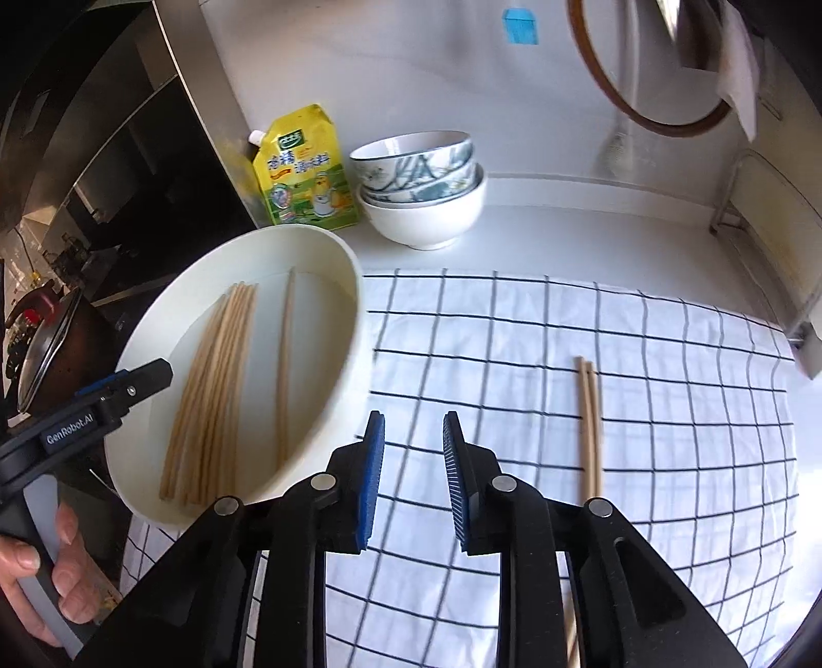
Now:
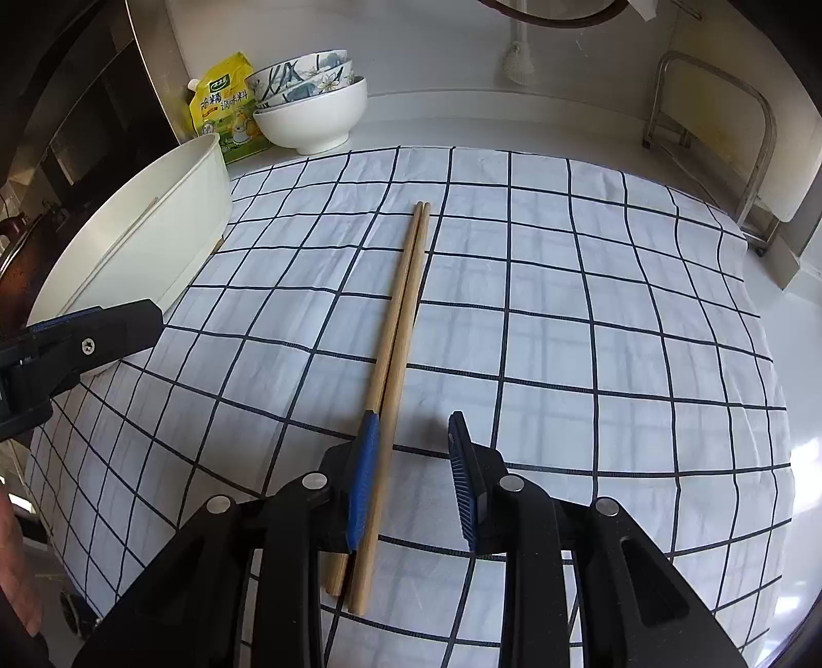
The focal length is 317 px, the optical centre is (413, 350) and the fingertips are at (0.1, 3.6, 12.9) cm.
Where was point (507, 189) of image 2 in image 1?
[642, 339]
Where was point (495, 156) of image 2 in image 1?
[632, 304]
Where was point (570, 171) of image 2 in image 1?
[687, 319]
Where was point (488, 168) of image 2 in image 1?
[629, 316]
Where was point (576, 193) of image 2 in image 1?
[688, 340]
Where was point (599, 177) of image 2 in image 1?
[705, 323]
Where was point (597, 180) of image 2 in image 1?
[704, 326]
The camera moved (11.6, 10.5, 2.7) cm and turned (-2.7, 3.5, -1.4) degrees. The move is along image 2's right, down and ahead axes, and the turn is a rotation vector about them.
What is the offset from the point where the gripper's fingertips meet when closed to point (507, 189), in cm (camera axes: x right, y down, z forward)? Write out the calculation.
Match in image 1: (642, 339)
Lens distortion: too large to triangulate
Depth by eye ≈ 20.8 cm
Right of the camera ≈ 7.1 cm
Down from the camera ≈ -12.1 cm
Offset = (right, down, depth) - fingertips = (7.1, -12.1, 20.8) - (0.1, 3.6, 12.9) = (7.0, -15.7, 7.9) cm
Between the fingers? no
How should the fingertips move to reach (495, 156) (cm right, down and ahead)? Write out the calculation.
Match in image 1: (632, 304)
Lens distortion: too large to triangulate
Depth by eye ≈ 20.8 cm
Right of the camera ≈ 6.4 cm
Down from the camera ≈ -15.1 cm
Offset = (right, down, depth) - fingertips = (6.4, -15.1, 20.8) - (0.1, 3.6, 12.9) = (6.3, -18.7, 7.9) cm
Between the fingers? no
